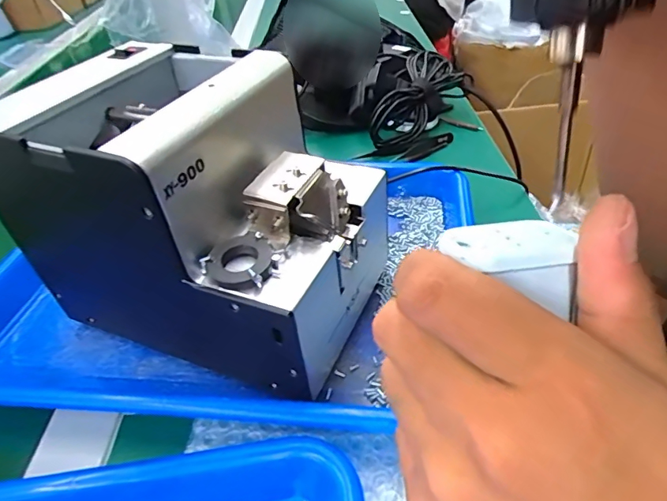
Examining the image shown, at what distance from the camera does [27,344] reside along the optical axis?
304mm

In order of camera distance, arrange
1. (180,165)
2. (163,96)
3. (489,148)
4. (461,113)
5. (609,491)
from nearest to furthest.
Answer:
1. (609,491)
2. (180,165)
3. (163,96)
4. (489,148)
5. (461,113)

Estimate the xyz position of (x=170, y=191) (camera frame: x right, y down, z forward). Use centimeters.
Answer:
(-6.7, -2.4, 19.3)

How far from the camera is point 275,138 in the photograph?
0.860ft

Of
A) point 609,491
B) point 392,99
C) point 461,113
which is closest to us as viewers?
point 609,491

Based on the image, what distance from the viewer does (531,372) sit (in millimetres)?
109

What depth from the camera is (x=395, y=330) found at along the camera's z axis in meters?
0.14

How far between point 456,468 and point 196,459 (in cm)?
13.9

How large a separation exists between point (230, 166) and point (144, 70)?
0.09 meters

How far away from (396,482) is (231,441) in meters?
0.09

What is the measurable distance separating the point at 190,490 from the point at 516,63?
73.24 inches

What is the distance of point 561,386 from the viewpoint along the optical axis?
105mm

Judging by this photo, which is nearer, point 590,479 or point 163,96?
point 590,479

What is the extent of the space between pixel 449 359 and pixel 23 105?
27.0 centimetres

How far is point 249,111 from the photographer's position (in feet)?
0.77

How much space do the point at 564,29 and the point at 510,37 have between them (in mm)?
1835

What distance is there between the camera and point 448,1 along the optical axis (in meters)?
1.67

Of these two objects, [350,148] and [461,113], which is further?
[461,113]

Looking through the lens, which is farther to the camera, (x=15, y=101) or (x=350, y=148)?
(x=350, y=148)

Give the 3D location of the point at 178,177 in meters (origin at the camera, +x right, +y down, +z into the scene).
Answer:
(-0.064, -0.030, 0.196)

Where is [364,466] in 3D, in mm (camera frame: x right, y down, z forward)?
(15, 105, 227)

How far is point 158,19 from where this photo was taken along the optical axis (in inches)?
16.65

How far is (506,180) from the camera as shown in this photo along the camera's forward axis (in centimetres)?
40.5
